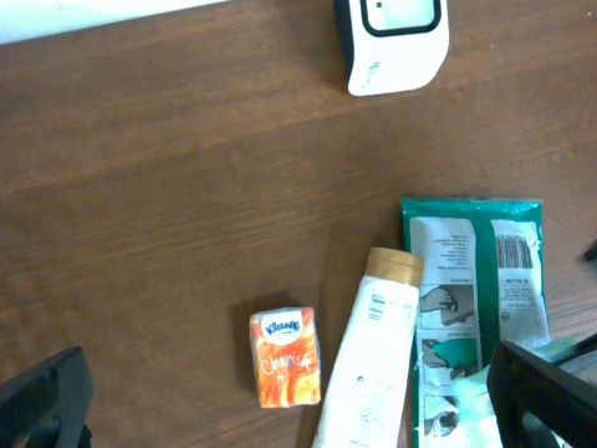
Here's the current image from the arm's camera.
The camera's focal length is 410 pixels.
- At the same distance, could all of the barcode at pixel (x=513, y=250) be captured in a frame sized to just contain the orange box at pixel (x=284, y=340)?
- Yes.
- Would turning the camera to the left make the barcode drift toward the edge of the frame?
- Yes.
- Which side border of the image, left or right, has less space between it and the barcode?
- Right.
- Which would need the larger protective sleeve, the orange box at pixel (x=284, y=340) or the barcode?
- The orange box.
